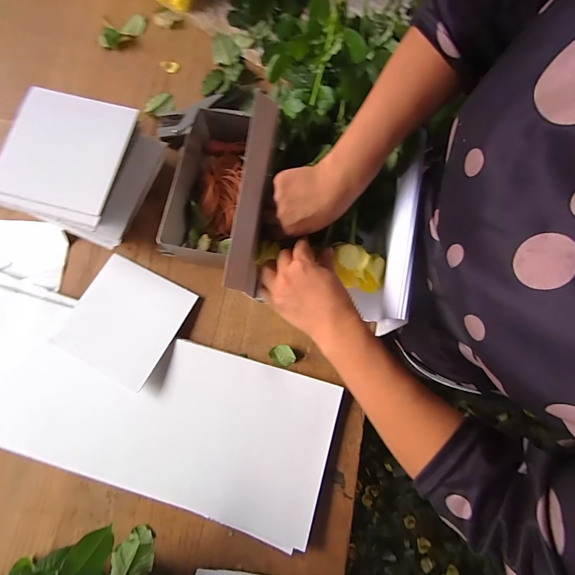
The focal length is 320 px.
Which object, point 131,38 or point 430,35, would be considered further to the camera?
point 131,38

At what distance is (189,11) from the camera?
582 mm

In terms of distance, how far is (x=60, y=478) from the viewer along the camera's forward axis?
45.3 cm

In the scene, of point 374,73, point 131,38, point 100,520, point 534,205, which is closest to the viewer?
point 534,205

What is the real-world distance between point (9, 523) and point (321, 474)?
428mm

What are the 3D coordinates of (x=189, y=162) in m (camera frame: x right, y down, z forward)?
(-0.153, -0.195, 0.497)

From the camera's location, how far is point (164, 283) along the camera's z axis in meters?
0.492

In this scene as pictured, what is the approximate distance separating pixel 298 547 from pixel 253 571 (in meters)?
0.070

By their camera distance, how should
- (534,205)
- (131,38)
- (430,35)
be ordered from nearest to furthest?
1. (534,205)
2. (430,35)
3. (131,38)

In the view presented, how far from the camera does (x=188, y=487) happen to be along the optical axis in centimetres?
43.3

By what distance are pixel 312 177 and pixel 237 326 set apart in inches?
10.07

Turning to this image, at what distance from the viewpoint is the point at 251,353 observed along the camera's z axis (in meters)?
0.471

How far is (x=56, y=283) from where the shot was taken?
0.503 meters

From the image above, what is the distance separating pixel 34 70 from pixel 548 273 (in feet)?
2.752

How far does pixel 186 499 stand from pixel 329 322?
1.117ft

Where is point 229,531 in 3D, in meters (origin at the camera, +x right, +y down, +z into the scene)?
(-0.078, 0.327, 0.428)

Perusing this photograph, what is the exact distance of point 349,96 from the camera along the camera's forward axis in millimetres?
417

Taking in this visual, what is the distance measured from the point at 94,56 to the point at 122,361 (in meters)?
0.556

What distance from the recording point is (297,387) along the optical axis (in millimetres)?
450

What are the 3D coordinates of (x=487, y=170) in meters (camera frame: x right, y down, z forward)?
(0.136, -0.080, 0.218)

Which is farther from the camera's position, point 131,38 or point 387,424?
point 131,38

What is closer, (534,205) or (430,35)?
(534,205)

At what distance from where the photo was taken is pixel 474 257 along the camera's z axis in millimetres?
230
